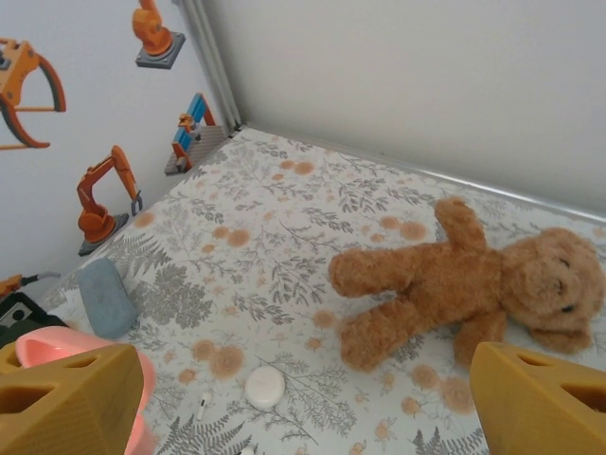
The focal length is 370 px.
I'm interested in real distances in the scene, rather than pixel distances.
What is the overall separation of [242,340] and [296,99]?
540 mm

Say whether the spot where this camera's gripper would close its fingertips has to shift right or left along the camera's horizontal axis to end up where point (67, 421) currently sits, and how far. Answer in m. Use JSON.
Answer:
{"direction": "left", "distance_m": 0.044}

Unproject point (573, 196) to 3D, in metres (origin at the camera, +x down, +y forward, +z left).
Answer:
(-0.049, 0.600, -0.437)

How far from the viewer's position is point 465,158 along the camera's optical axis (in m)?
0.672

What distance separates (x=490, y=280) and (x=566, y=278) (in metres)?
0.073

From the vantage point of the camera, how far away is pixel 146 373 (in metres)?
0.140

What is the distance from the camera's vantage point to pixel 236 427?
0.443 m

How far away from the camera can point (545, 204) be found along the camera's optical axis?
58.7cm

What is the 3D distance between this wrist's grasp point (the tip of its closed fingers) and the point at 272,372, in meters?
0.399

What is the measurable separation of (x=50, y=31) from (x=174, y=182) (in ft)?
1.223

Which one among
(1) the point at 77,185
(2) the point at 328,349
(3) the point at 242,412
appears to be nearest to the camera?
(3) the point at 242,412

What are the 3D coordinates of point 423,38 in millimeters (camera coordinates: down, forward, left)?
(-289, 569, -184)

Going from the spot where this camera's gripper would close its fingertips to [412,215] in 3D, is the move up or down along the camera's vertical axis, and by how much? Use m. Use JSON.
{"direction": "up", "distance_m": 0.052}

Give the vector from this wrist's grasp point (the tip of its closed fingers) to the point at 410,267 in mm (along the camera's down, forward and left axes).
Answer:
(15, 355, -127)

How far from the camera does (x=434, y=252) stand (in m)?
0.452

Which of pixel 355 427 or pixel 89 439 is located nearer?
pixel 89 439

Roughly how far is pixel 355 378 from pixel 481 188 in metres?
0.390

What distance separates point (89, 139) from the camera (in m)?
0.695

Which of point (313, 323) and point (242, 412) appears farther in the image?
point (313, 323)

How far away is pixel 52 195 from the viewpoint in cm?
67.4

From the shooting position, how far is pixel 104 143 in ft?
2.361

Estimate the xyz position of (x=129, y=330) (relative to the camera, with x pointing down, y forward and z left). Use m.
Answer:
(0.157, 0.563, 0.265)

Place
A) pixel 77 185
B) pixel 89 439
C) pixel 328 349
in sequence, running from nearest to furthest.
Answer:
pixel 89 439 → pixel 328 349 → pixel 77 185

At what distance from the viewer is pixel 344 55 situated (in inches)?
26.63

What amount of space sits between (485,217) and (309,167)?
339mm

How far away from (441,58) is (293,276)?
16.09 inches

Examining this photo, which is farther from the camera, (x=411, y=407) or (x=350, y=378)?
(x=350, y=378)
